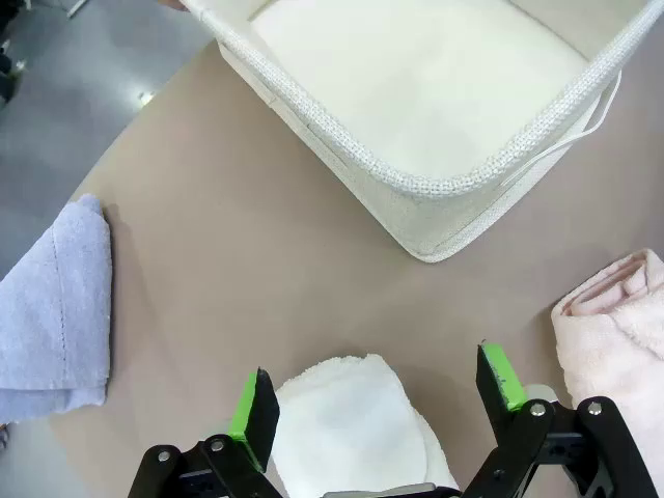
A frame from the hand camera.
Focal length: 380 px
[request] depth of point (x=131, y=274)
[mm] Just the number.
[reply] 295
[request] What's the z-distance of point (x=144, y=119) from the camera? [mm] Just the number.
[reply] 311
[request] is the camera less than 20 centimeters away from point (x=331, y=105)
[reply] Nope
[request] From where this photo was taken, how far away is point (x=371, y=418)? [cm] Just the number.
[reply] 17.4
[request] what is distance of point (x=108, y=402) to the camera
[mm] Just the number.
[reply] 291
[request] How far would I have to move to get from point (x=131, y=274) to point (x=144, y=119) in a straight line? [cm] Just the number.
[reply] 14.6
